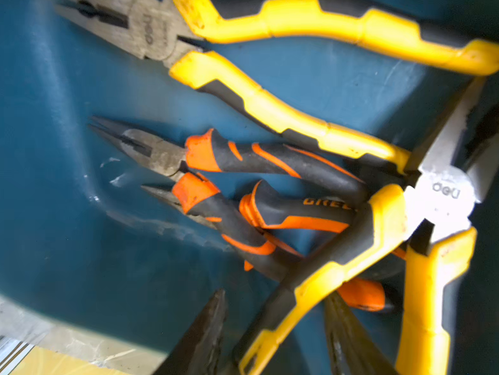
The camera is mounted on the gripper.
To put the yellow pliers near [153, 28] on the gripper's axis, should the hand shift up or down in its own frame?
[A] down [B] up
[B]
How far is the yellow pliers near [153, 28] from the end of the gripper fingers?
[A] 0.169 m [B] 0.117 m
[B]
